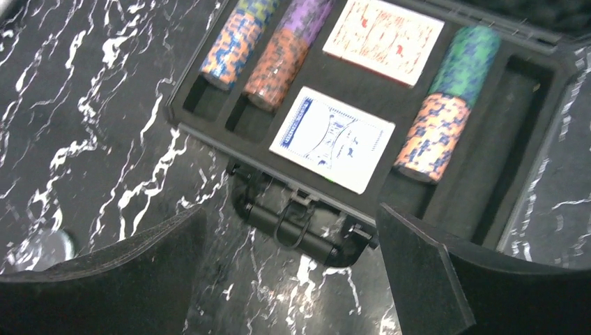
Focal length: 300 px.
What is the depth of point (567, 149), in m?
0.295
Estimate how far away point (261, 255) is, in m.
0.316
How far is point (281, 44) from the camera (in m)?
0.276
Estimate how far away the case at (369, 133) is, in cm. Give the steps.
Physical size: about 31.7 cm
Edge pixels: (188, 133), (545, 133)
Size in pixels = 545 - 188 = 357 px
Distance from the camera = focal length * physical size / size in pixels = 300 * 31.7 / 357 = 26.6 cm
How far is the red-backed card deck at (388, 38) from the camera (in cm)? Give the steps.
Physical size: about 8.9 cm
Edge pixels: (338, 19), (429, 54)
Size in pixels = sqrt((429 - 338)^2 + (54 - 19)^2) = 97 px
Distance from the camera = focal length * physical size / size in pixels = 300 * 8.9 / 97 = 27.5 cm
